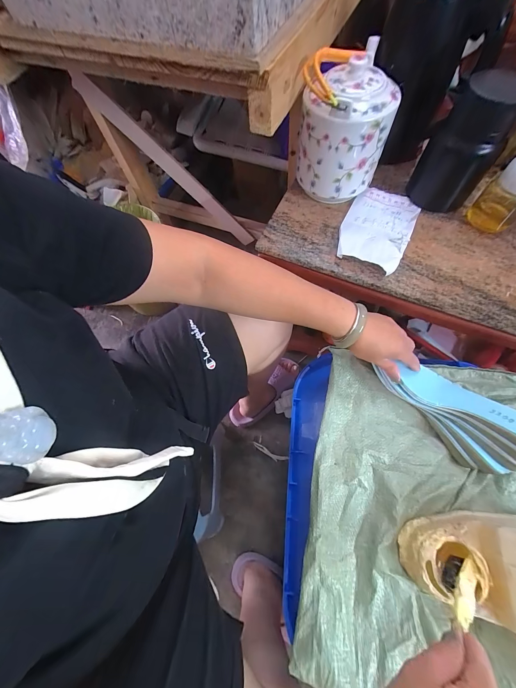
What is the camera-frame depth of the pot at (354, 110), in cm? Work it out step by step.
Opposite edges: (369, 37), (354, 198)
True span parallel to the image plane ≈ 28.9 cm
Apparent span = √((369 - 354)² + (198 - 37)²) = 162 px
Focal length ≈ 260 px
Distance = focal length · true span / apparent span = 260 · 28.9 / 162 = 46.4 cm
